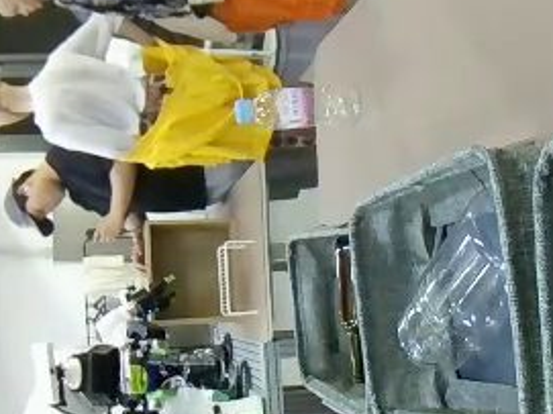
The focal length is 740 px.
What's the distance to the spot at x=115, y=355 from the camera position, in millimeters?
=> 926 mm
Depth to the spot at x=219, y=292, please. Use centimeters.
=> 286.5 cm
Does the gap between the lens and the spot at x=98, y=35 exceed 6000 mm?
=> no
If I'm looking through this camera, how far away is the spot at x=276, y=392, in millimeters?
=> 2457 mm
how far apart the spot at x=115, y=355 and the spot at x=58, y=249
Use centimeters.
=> 502.5 cm
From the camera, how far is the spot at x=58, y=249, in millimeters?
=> 5710 mm
